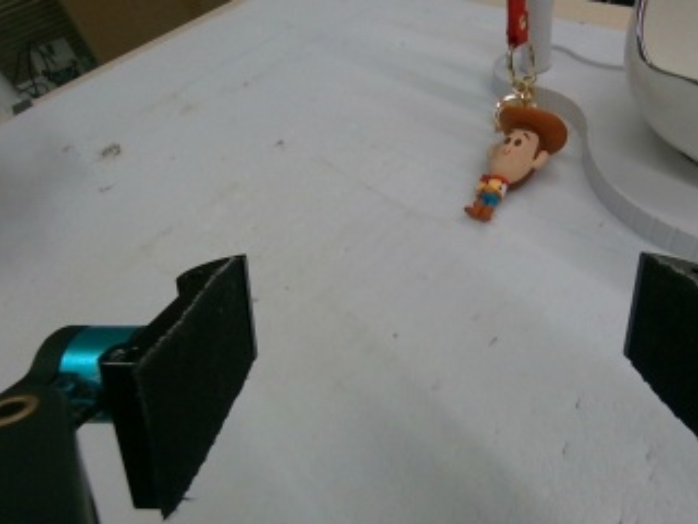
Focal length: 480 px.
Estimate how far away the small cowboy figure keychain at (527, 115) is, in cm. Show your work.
Real size ≈ 3.9 cm
Endpoints: (495, 109), (561, 123)
Apparent size = sqrt((561 - 495)^2 + (123 - 109)^2) = 67 px
Depth = focal length * real size / apparent size = 480 * 3.9 / 67 = 27.9 cm
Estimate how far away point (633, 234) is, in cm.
23.1
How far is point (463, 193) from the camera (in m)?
0.272
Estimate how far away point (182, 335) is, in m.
0.074
